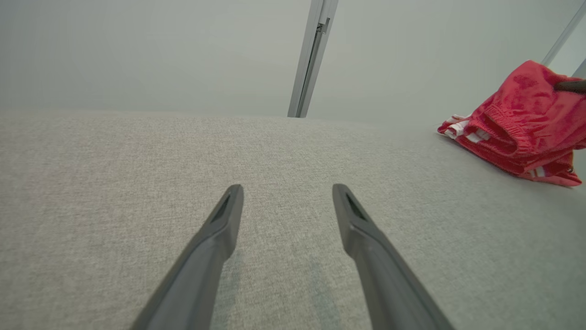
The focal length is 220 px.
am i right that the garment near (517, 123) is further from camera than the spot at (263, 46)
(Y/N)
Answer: N
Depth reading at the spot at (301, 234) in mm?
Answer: 150 mm
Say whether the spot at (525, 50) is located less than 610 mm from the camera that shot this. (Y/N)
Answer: N
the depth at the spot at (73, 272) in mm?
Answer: 104 mm
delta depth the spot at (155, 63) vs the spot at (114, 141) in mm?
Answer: 274 mm
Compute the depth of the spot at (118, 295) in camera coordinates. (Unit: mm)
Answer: 101 mm
